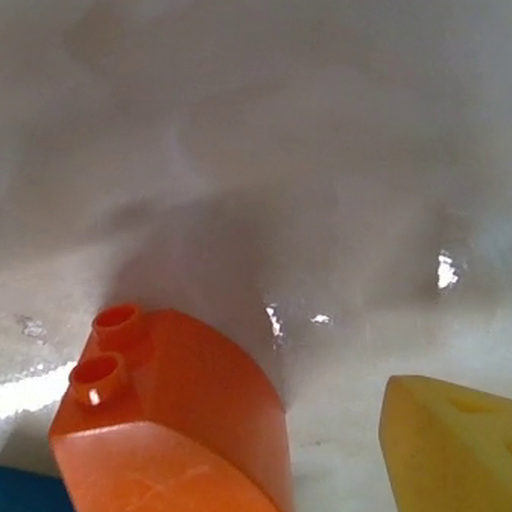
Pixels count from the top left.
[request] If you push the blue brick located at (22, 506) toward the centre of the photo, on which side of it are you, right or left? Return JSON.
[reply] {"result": "left"}
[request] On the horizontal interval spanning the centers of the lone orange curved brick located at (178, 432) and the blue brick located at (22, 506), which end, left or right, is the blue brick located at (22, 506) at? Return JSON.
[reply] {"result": "left"}
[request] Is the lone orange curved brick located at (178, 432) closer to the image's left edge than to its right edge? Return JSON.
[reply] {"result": "yes"}
